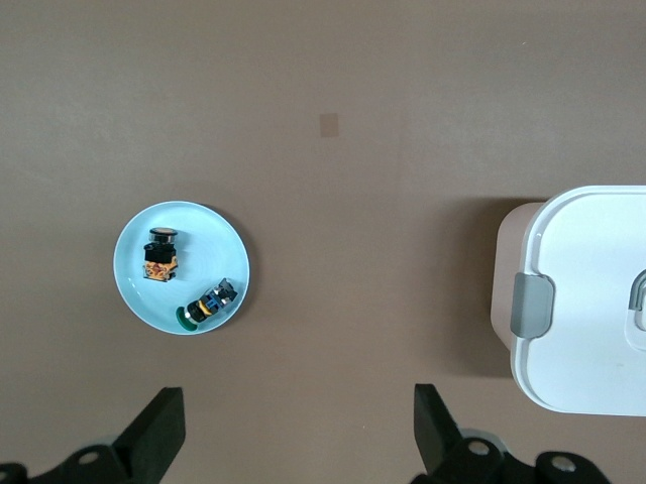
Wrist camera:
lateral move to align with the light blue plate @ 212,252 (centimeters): left by 14.7
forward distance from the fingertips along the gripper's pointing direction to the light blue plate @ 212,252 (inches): 14.8
